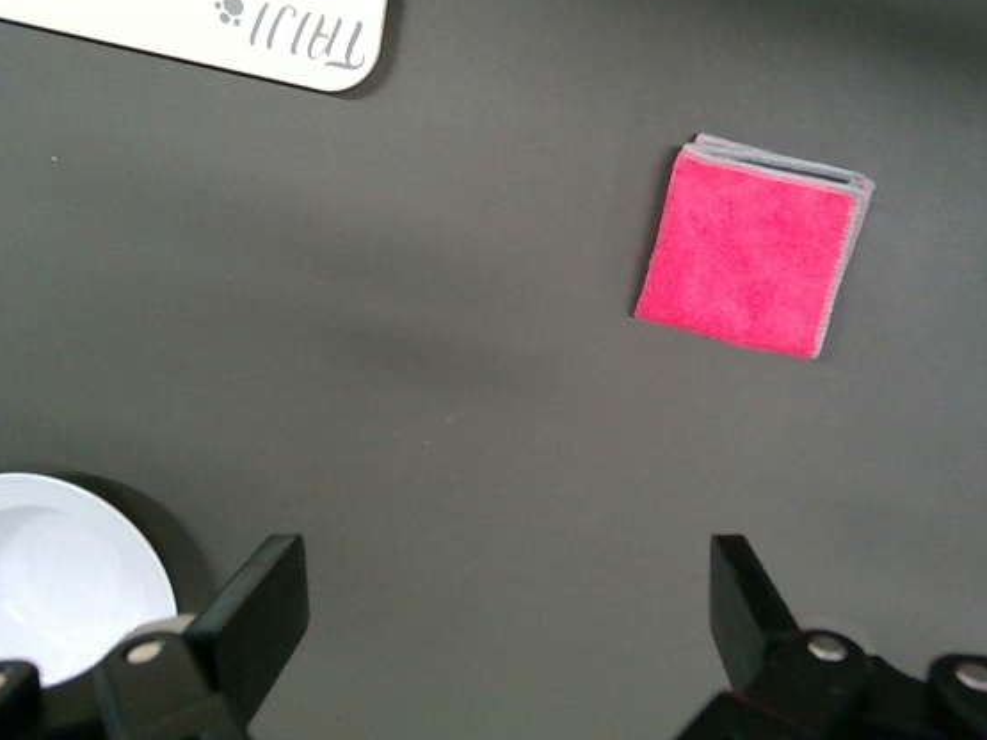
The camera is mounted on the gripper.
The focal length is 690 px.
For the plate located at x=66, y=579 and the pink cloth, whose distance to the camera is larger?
plate

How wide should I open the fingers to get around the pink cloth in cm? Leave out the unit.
11.7

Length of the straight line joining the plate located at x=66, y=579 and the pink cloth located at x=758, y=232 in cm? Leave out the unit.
60.8

